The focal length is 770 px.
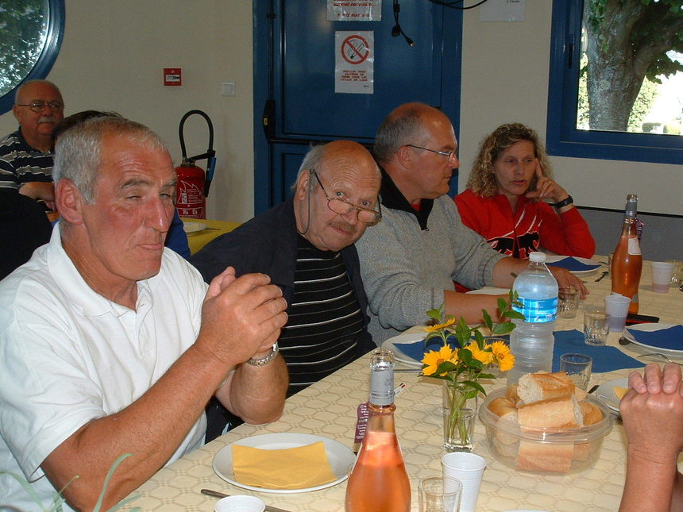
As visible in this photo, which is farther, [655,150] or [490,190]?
[655,150]

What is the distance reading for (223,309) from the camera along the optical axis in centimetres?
141

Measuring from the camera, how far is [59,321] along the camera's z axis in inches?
54.9

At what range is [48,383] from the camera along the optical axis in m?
1.30

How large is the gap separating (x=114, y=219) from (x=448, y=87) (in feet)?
11.9

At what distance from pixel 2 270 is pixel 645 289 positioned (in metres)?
2.19

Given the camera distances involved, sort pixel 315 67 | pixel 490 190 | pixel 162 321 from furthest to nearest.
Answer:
pixel 315 67 → pixel 490 190 → pixel 162 321

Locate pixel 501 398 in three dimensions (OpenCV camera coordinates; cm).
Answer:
(31, 27, 147)

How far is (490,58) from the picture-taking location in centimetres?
461

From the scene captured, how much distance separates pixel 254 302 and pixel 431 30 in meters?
3.77

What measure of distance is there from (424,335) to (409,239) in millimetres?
634

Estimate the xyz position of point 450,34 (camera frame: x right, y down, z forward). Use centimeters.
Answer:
(67, -136, 473)

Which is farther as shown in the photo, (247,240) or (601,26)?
(601,26)

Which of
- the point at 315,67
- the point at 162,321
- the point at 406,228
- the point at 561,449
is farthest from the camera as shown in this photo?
the point at 315,67

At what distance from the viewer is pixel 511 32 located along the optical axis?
451 centimetres

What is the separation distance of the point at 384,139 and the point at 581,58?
2.10m

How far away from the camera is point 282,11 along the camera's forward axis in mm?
5305

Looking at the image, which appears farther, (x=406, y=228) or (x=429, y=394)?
(x=406, y=228)

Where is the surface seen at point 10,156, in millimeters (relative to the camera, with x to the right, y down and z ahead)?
(-1784, -535, 4156)

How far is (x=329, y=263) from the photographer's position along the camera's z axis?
7.73ft

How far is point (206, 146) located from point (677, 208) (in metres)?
3.26

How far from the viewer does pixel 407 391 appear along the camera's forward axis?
5.87 feet

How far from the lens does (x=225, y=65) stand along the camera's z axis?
5.58 meters
